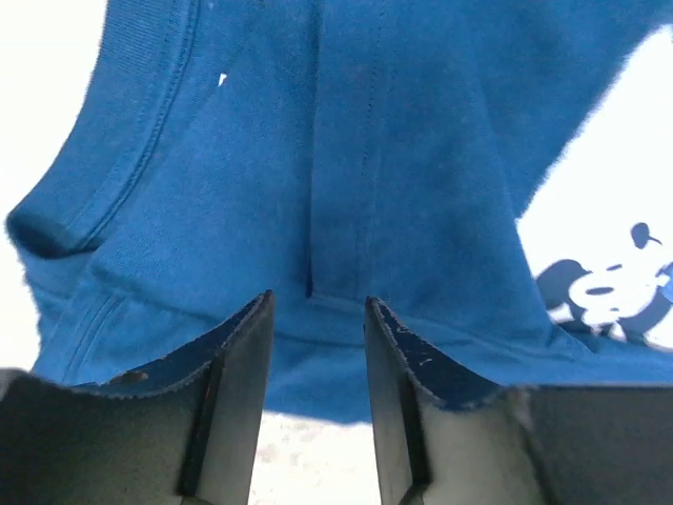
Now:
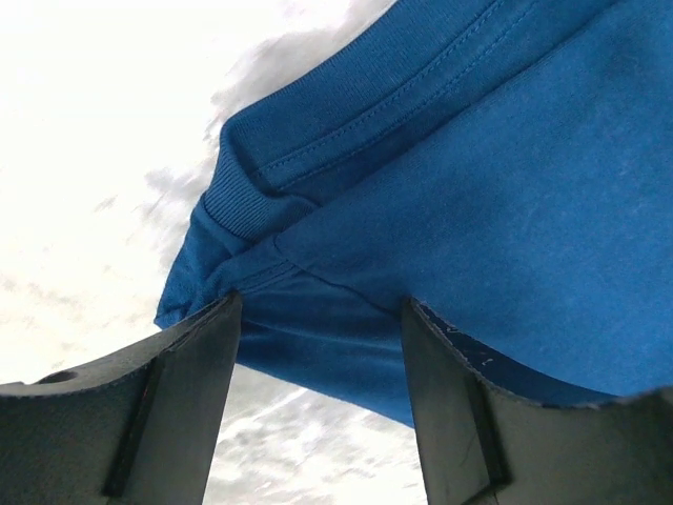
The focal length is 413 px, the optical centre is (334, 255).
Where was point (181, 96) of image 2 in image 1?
out of view
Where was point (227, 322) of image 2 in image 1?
on the gripper
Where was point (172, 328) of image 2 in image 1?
on the gripper
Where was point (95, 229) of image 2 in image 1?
out of view
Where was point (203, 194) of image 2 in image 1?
[37, 324]
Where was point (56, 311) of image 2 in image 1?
out of view
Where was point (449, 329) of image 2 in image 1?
on the gripper
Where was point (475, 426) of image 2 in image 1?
on the gripper
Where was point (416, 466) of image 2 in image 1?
[312, 487]
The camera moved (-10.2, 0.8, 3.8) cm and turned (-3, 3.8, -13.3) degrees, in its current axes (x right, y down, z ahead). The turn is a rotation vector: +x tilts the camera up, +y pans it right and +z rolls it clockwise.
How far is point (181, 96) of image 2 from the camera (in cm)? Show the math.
Same point in image 1: out of view, so can't triangulate
Depth ≈ 11.6 cm
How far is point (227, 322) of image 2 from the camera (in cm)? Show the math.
Same point in image 1: it moves with the camera, so can't triangulate
Depth ≈ 13.4 cm
